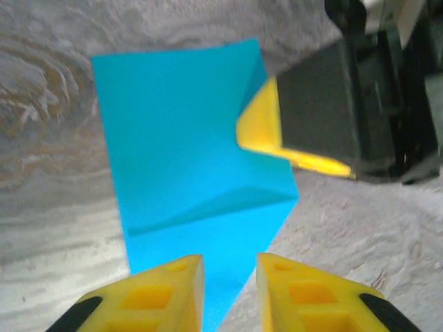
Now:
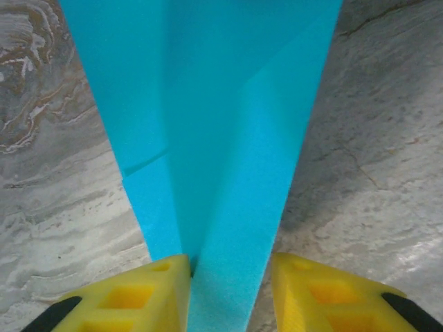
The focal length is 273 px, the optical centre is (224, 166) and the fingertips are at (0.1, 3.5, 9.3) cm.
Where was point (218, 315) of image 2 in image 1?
out of view
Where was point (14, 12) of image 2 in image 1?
[28, 60]
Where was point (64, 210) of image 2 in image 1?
[42, 254]
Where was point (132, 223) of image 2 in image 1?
[112, 270]
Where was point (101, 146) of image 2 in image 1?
[97, 205]
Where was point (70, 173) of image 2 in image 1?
[58, 223]
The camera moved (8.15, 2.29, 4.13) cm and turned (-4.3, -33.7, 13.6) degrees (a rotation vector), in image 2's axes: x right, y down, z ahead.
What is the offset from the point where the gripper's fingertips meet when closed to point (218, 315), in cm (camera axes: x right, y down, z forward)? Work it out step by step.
Same point in image 1: out of view, so can't triangulate
Estimated depth ≈ 9.5 cm
Right of the camera = (x − centre x) × depth ÷ focal length = (218 − 224) × 9.5 ÷ 273 = -0.2 cm
Down from the camera = (y − centre y) × depth ÷ focal length = (315 − 166) × 9.5 ÷ 273 = 5.2 cm
From the fingertips = (right, down, depth) − fingertips = (-0.2, 5.2, 9.5) − (0.1, 3.5, 9.3) = (-0.3, 1.7, 0.2) cm
Between the fingers? maybe
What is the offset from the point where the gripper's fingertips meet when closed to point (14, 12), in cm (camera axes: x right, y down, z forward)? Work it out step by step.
Same point in image 1: (28, 60)
Lens distortion: small
Without the rotation = (28, 60) rotated by (4.3, 33.7, -13.6) degrees = (195, 84)
Disparity in x = 195 − 14 = 181 px
Pixels from centre = 195 − 224 = -29 px
Depth = (focal length × move right − pixels from centre × move ahead) ÷ disparity = (273 × 8.15 − (-29) × 4.13) ÷ 181 = (2224.95 − (-119.77)) ÷ 181 = 2344.72 ÷ 181 = 13.0 cm
Right of the camera ≈ -10.2 cm
Down from the camera ≈ -7.5 cm
From the fingertips = (right, down, depth) − fingertips = (-10.2, -7.5, 13.0) − (0.1, 3.5, 9.3) = (-10.3, -11.0, 3.7) cm
Between the fingers? no
